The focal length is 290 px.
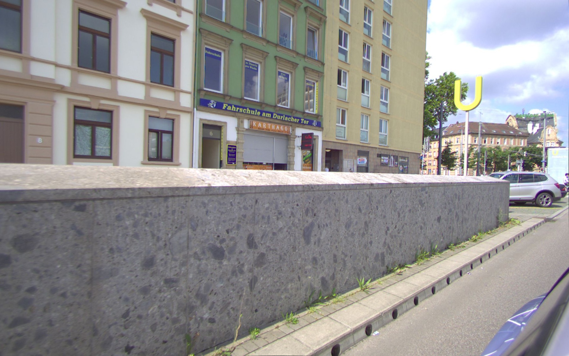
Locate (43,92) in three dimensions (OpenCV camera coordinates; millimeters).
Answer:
(-8206, -2741, 10167)

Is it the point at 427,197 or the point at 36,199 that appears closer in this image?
the point at 36,199

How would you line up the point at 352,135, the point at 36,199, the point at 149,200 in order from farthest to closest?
1. the point at 352,135
2. the point at 149,200
3. the point at 36,199

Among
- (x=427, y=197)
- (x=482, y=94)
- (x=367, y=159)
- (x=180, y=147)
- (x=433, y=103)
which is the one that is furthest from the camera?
(x=433, y=103)

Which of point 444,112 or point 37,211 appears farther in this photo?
point 444,112

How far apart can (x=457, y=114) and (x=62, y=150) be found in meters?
48.4

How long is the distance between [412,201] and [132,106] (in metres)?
11.6

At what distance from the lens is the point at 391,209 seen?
410 cm

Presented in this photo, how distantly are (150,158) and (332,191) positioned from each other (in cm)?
1151

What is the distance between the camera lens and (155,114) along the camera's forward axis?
12.8 metres

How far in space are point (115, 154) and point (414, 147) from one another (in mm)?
25944

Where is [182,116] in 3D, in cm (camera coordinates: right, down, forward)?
(-452, -258, 1361)

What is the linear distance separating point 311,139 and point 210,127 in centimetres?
606

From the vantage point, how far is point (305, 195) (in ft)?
9.76

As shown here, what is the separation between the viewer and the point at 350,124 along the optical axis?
71.4 feet

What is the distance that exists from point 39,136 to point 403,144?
26.0 metres

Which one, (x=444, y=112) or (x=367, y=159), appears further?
(x=444, y=112)

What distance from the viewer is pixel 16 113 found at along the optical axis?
998 cm

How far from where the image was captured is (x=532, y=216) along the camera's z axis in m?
9.68

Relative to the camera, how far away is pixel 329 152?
22.9 m

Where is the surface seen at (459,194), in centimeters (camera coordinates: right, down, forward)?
(352, 37, 581)

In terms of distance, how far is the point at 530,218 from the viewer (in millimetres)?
9315

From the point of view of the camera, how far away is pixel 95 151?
456 inches
